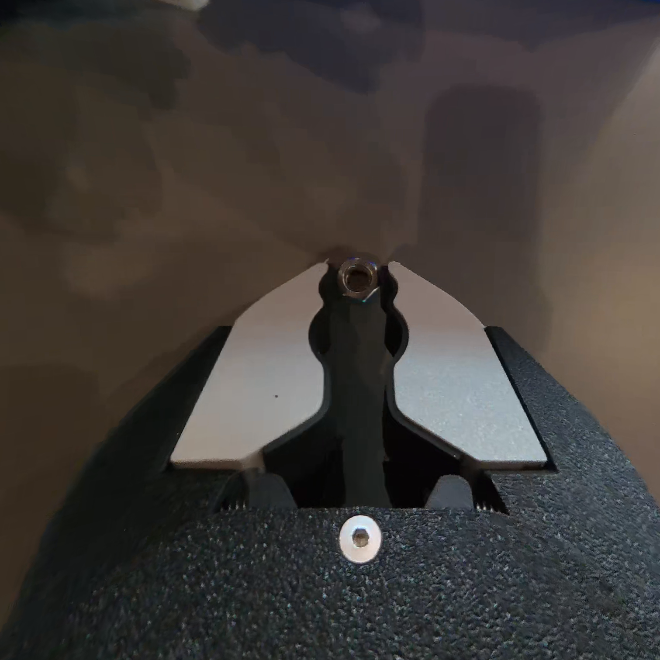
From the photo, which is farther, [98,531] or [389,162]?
[389,162]

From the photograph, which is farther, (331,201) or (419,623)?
(331,201)

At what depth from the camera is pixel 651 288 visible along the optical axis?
0.132m

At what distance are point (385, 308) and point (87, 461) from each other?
0.129m

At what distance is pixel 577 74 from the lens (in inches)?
5.55

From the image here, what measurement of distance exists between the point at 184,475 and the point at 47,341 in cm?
12.8

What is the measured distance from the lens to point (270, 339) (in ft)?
0.301

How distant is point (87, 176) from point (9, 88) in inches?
2.40

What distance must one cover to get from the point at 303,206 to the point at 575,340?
0.125 metres

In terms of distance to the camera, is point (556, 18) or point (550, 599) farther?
point (556, 18)

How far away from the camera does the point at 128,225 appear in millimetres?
156

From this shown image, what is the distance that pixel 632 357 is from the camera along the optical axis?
0.430ft

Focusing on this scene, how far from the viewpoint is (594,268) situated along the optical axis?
135 millimetres

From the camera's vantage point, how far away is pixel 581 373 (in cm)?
13.3

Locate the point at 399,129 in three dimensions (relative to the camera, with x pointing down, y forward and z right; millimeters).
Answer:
(-91, 148, 32)

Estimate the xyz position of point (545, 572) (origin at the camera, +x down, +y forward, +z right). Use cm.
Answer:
(3.1, 4.6, 2.8)

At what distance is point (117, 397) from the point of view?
0.151 metres

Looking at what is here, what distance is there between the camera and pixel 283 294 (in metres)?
0.107

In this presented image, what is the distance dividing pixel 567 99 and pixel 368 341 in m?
0.142

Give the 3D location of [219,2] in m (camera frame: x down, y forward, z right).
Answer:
(-0.160, 0.161, -0.053)

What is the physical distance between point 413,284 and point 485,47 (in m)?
0.132
